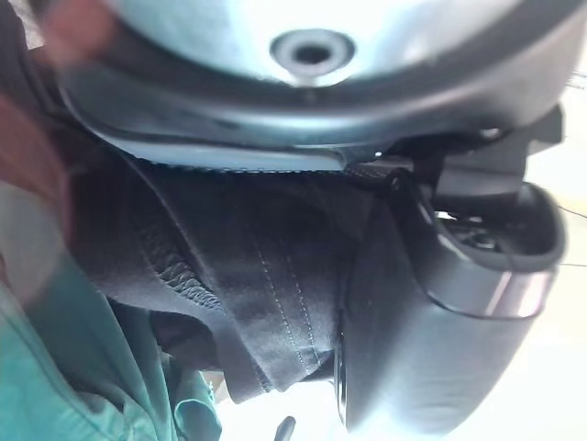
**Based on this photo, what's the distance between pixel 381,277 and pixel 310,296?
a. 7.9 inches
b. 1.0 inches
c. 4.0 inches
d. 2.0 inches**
b

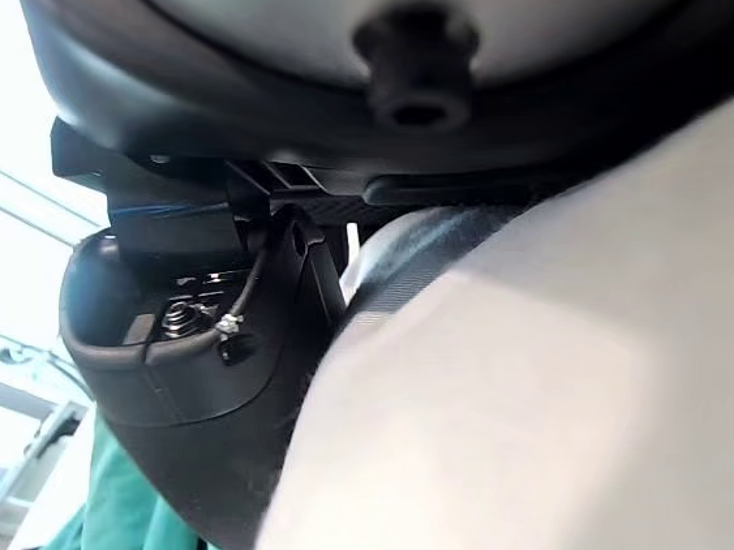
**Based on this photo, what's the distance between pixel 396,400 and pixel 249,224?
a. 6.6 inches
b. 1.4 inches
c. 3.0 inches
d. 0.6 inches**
b

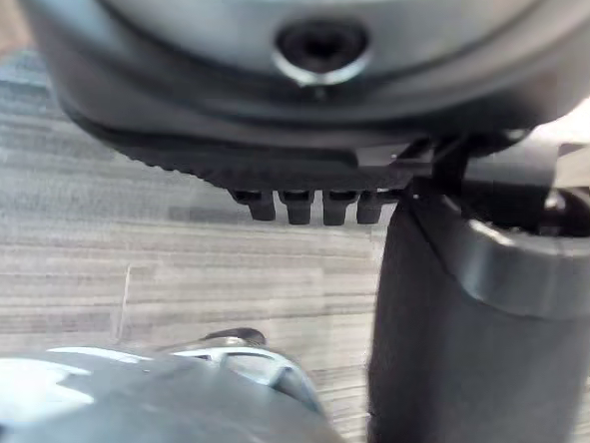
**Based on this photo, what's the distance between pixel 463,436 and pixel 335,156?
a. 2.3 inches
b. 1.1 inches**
a

